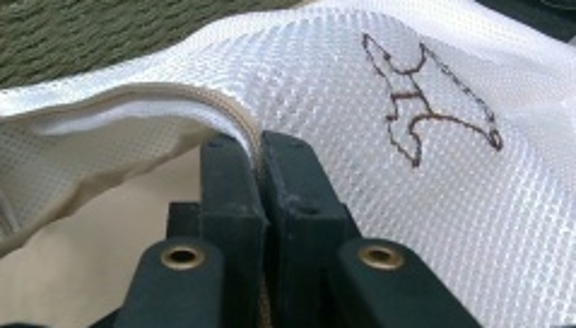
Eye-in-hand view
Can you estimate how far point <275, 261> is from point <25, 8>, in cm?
23.5
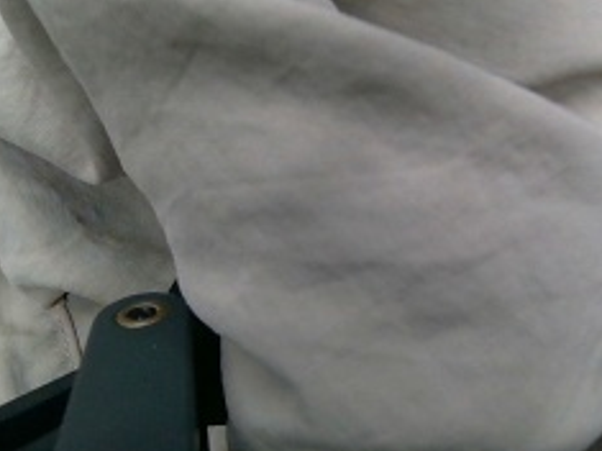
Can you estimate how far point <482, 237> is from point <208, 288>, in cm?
3.6
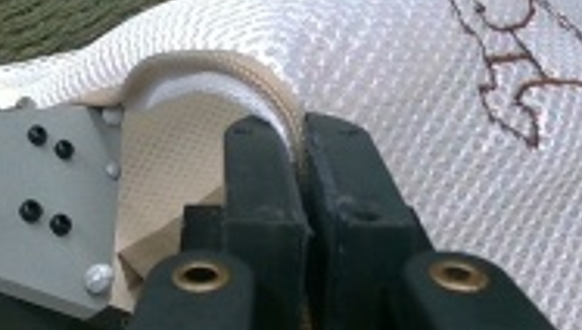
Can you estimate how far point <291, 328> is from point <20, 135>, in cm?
8.0
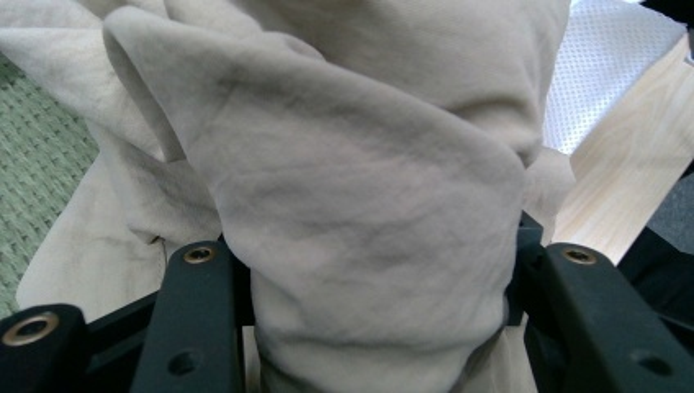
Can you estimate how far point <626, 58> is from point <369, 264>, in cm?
34.7
